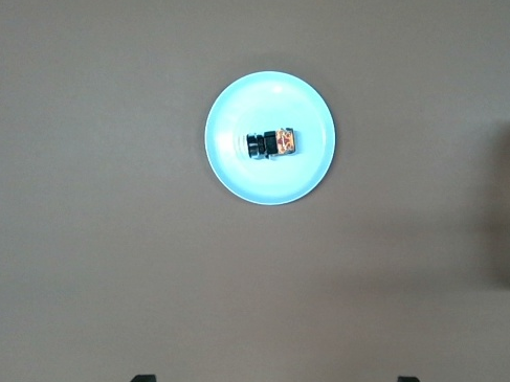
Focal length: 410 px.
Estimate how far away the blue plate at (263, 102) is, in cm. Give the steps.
True size: about 18.6 cm
Opposite edges: (270, 71), (270, 204)
Size in pixels = 204 - 71 = 133 px
Distance from the camera = focal length * true size / size in pixels = 410 * 18.6 / 133 = 57.3 cm
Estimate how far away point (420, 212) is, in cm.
61.7
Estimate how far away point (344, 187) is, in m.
0.61
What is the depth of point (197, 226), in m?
0.62
